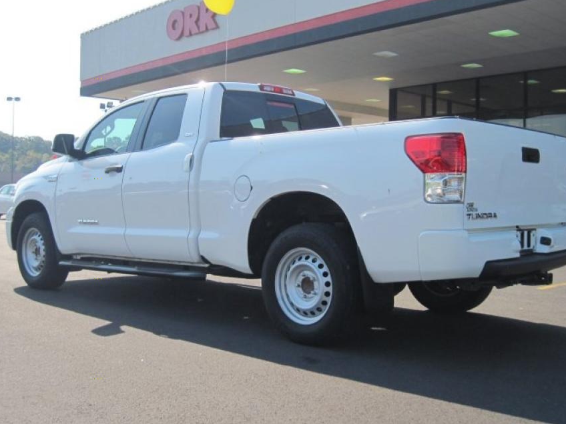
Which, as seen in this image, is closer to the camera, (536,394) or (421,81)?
(536,394)

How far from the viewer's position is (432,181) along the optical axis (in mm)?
4183

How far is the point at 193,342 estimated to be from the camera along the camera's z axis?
205 inches

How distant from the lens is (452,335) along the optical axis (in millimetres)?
5415

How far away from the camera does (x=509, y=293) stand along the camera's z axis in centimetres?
752

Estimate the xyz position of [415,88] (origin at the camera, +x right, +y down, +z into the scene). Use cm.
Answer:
(465, -434, 2185)

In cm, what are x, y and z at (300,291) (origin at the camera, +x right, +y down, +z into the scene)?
(14, 63, 505)

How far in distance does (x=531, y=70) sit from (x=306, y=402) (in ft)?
57.8

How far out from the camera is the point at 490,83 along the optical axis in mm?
19889

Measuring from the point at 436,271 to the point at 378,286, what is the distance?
59cm

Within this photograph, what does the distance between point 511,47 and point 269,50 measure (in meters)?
6.17

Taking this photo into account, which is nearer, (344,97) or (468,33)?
(468,33)

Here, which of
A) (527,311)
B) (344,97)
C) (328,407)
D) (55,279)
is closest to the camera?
(328,407)

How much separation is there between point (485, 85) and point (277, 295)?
55.6 ft

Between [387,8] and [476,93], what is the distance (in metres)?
7.71

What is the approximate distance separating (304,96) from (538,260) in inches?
129

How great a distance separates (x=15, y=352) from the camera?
4894 mm

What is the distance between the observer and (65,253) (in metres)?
7.23

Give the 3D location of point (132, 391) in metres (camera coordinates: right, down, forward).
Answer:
(-0.94, 1.12, 3.99)

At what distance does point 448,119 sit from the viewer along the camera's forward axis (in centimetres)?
423

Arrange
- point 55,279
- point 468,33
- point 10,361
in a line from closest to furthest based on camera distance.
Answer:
point 10,361, point 55,279, point 468,33

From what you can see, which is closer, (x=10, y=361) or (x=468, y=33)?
(x=10, y=361)

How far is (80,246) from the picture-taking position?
7006 millimetres
